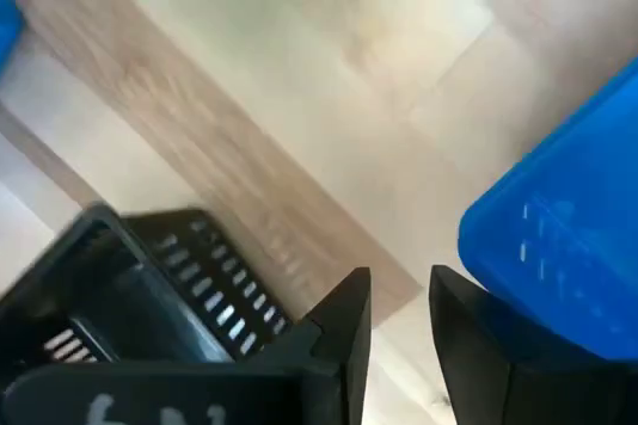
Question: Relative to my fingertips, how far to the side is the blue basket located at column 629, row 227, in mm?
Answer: right 80mm

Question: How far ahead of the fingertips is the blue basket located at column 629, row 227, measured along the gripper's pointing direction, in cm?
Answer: approximately 2.4cm

